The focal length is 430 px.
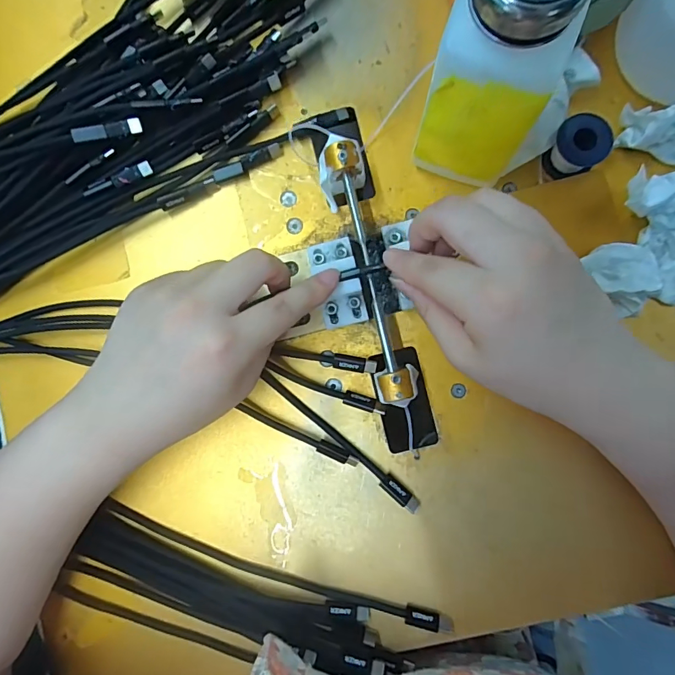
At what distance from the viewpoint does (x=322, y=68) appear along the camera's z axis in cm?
27.8

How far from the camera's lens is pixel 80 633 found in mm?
272

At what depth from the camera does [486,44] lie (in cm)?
16.8

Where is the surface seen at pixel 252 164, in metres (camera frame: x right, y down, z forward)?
(-0.053, -0.108, 0.272)

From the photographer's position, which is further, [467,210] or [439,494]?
[439,494]

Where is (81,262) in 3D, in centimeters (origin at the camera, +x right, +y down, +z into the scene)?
(-16.6, -4.8, 28.2)

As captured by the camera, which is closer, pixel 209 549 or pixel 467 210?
pixel 467 210

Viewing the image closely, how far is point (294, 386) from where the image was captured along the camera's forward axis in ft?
0.882

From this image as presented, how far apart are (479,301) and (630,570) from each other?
190 millimetres

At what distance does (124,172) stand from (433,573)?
303 millimetres

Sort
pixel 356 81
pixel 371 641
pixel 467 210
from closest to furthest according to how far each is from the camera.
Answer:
pixel 467 210 < pixel 371 641 < pixel 356 81

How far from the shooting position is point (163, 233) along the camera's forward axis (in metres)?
0.280

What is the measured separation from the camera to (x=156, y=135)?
0.264 meters

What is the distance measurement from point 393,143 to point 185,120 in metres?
0.129

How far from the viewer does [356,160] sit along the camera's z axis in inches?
9.60

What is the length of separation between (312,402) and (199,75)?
0.702 feet

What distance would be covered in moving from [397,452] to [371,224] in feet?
0.460

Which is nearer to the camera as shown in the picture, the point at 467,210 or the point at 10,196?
the point at 467,210

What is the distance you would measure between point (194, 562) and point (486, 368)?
0.213 metres

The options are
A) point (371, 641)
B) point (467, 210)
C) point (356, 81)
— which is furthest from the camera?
point (356, 81)

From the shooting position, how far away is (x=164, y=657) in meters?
0.285

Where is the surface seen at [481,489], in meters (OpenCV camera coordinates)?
(0.085, 0.090, 0.257)

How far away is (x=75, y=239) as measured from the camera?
10.92 inches
